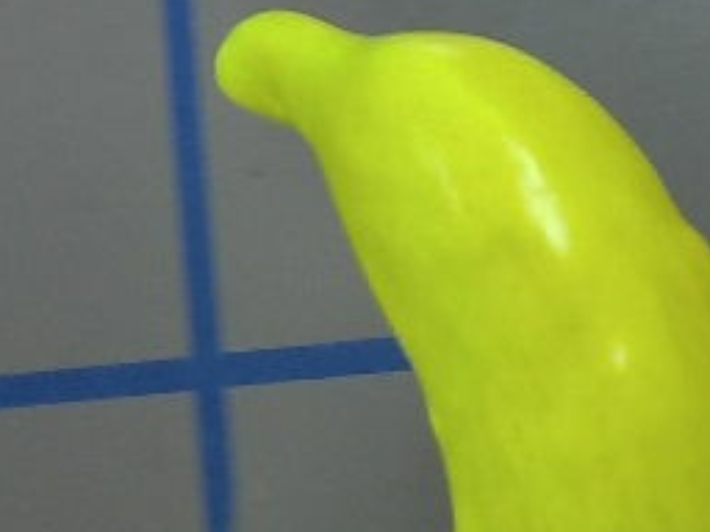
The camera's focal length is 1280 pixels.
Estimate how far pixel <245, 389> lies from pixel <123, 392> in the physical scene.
1.6 inches
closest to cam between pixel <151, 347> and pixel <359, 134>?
pixel <359, 134>
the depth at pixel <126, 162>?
16.0 inches
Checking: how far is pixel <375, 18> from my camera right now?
15.0 inches
